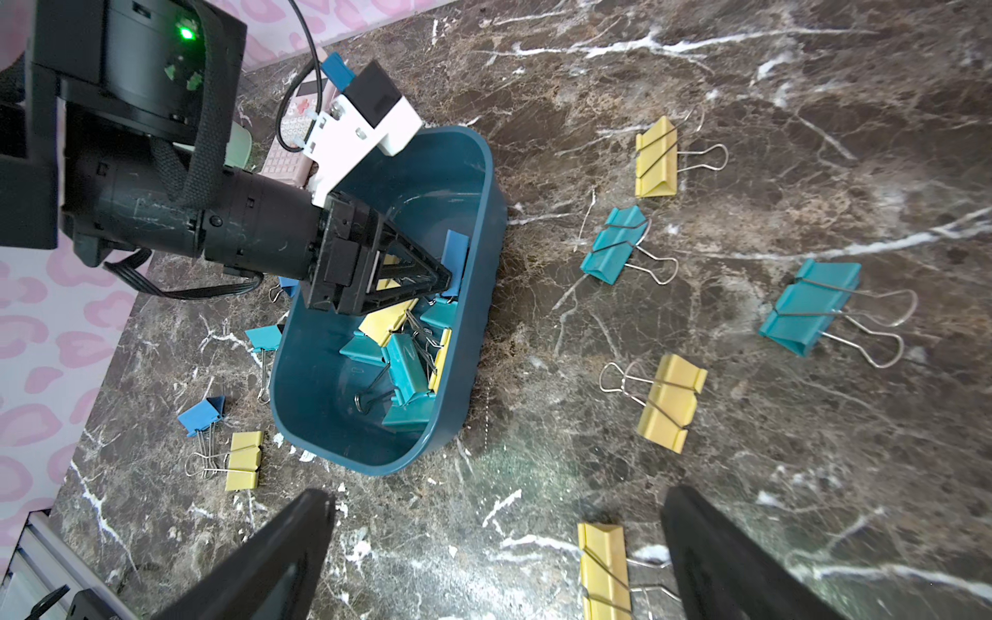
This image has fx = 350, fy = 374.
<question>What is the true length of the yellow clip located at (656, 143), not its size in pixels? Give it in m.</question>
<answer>about 0.052 metres</answer>
